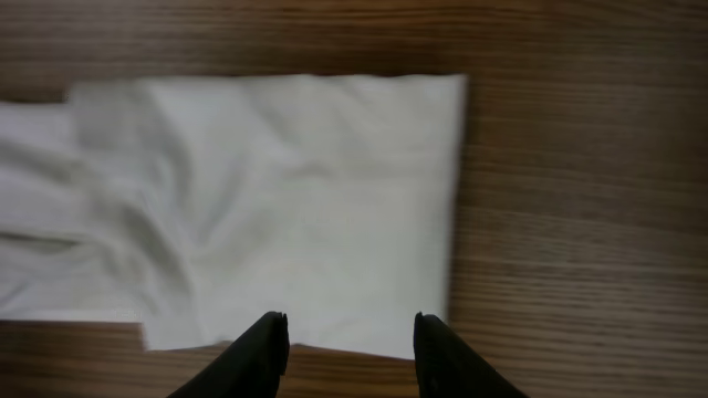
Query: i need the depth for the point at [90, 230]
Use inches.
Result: 8.6 in.
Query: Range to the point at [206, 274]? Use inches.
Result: 8.8 in.
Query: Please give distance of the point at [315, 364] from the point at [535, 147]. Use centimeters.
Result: 19.3 cm.
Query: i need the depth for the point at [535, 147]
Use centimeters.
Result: 17.8 cm.
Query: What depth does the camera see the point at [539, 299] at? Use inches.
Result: 8.3 in.
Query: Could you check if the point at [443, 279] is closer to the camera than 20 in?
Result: Yes.
